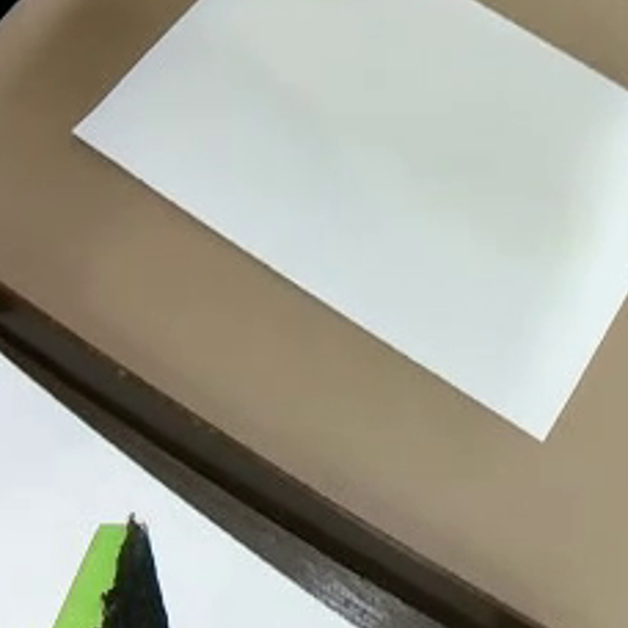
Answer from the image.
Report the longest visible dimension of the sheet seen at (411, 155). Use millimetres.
That's around 293 millimetres.
